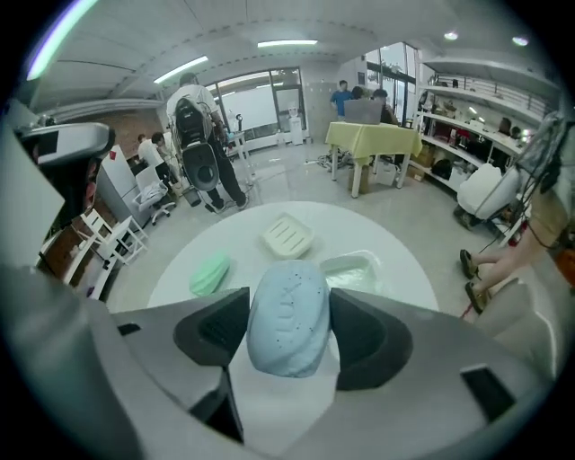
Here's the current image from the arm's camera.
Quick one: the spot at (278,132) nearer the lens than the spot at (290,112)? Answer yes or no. no
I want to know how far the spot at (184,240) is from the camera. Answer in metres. 1.38 m
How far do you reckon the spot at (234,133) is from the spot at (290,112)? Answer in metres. 2.58 m
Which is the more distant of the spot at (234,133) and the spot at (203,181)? the spot at (234,133)
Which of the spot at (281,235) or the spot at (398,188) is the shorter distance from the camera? the spot at (281,235)
